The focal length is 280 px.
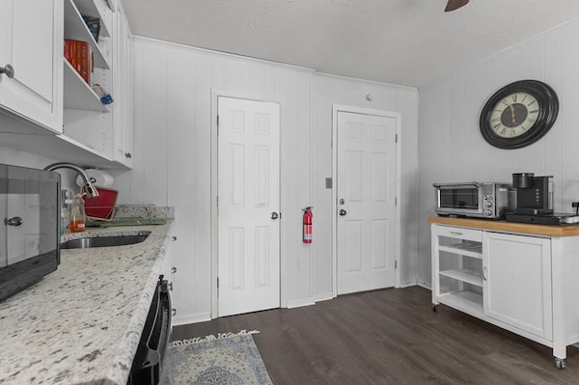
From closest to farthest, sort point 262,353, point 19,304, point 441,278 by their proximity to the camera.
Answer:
point 19,304 → point 262,353 → point 441,278

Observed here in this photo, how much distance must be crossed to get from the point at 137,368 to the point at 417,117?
12.7 feet

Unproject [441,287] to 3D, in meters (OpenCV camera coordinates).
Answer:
(1.69, 1.05, 3.10)

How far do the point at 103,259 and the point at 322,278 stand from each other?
2.42 meters

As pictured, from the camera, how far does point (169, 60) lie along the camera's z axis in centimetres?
247

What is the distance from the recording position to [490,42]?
253 cm

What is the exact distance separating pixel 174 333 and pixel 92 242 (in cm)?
117

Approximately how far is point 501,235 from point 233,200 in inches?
89.1

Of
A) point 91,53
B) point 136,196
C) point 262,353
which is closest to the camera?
point 91,53

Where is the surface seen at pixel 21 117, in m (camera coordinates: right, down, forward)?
(-0.73, -0.20, 0.73)

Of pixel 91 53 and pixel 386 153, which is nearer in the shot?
pixel 91 53

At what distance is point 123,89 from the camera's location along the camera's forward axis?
1.90 metres

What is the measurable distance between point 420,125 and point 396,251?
1619mm

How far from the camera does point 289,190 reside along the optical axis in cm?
287

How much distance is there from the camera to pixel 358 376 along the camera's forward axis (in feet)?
5.69

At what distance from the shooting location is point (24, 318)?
49 cm

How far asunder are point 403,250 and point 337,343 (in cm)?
179

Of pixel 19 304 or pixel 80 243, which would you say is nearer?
pixel 19 304

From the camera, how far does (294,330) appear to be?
2327 millimetres

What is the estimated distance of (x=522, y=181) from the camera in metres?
2.19

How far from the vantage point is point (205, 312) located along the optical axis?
2.51 meters

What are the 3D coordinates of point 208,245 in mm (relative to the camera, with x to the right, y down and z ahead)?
(-756, 498, 2553)
